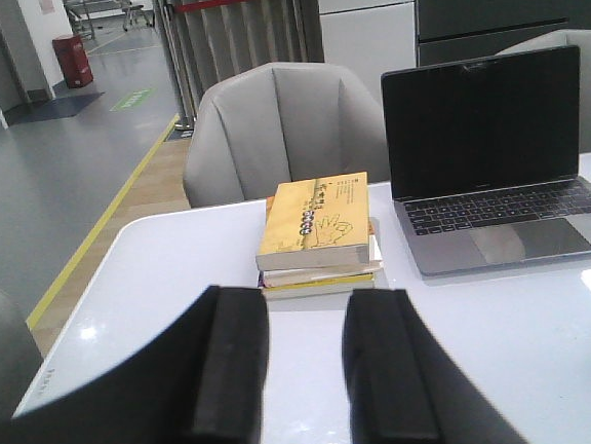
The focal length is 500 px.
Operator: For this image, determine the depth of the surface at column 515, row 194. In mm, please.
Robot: Close to 780 millimeters.
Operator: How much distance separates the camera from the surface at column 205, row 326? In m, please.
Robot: Its depth is about 0.097 meters.
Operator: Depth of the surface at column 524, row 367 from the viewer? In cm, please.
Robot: The camera is 50.4 centimeters from the surface at column 524, row 367.
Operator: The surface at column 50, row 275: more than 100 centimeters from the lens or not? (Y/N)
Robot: Y.
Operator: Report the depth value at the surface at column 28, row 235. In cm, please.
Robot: I'd estimate 271.9 centimeters.
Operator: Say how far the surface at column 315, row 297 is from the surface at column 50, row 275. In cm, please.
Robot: Roughly 203.6 centimeters.
